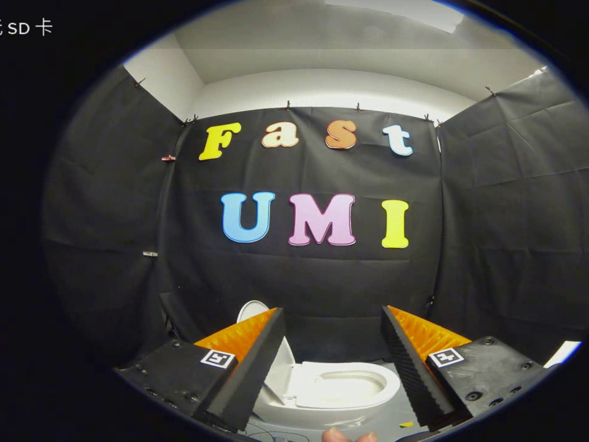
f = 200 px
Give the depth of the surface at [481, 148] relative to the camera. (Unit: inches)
about 28.6 inches

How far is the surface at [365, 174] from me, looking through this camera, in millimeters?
about 1137 millimeters

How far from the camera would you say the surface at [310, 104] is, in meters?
about 1.388 meters

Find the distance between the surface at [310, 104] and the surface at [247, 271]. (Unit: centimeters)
about 147.6 centimeters

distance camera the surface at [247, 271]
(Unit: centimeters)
about 107.0 centimeters

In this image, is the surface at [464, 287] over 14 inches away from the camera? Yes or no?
yes

